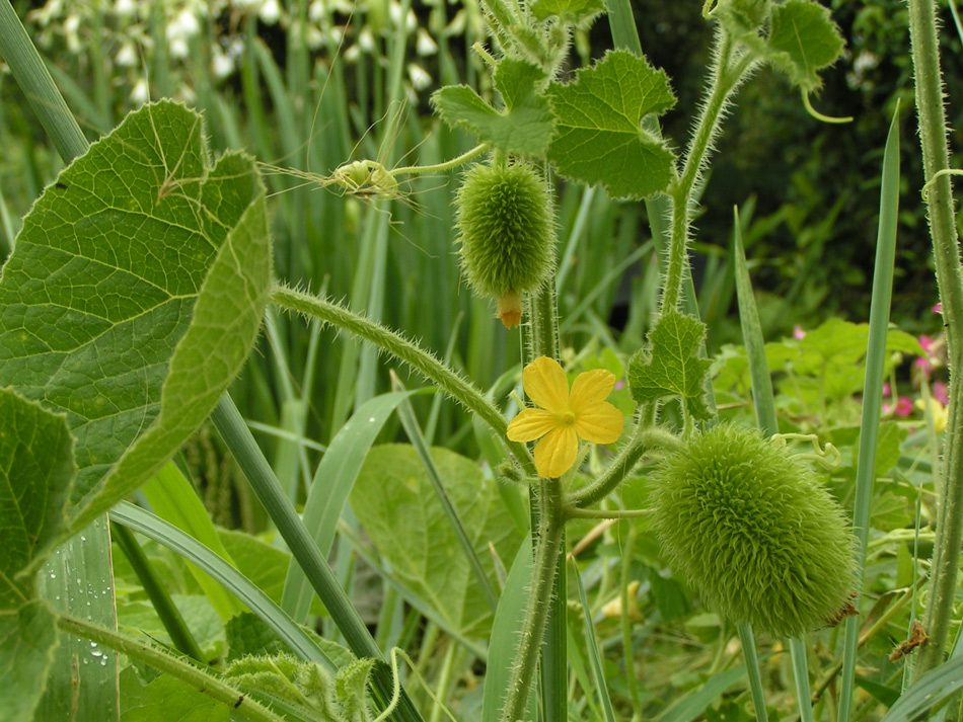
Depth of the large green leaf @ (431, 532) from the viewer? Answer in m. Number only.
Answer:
0.476
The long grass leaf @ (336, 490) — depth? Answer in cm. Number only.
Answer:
39.4
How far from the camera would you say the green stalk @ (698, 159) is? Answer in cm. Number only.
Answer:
26.4
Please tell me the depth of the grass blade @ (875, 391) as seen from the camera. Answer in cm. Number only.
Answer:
33.6
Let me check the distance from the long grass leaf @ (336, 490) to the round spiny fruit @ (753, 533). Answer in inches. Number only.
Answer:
6.6
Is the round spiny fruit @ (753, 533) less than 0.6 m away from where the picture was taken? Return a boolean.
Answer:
true
